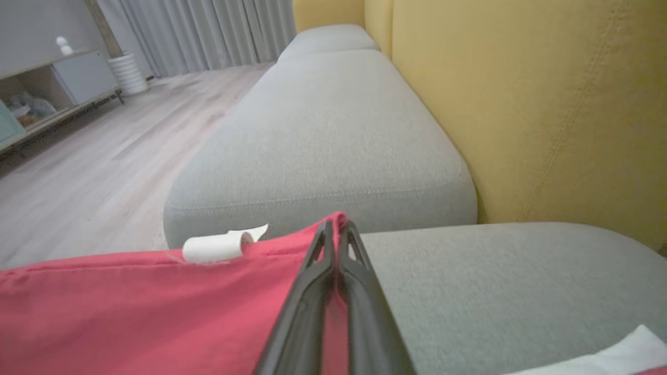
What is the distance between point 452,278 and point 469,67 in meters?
0.412

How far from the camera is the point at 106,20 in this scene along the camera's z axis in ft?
7.514

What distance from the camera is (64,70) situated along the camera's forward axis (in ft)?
5.902

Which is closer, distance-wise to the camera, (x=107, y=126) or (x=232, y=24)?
(x=107, y=126)

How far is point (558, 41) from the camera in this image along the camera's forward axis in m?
0.268

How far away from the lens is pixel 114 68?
92.47 inches

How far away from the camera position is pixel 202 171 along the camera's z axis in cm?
47.0

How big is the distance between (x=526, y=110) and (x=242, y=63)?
11.350 ft

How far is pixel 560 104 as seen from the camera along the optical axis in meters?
0.283

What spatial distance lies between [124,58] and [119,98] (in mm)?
427

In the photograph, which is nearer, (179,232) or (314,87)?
(179,232)

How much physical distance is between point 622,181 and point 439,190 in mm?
220

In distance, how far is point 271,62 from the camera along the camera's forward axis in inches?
117.86

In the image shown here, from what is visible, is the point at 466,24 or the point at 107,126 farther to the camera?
the point at 107,126

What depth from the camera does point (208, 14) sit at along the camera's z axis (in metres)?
2.748

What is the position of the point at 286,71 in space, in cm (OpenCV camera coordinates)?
(-17.8, -50.6, 94.5)

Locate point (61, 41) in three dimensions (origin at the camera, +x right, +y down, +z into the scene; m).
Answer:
(-2.230, -1.365, 1.942)

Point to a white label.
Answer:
(213, 247)
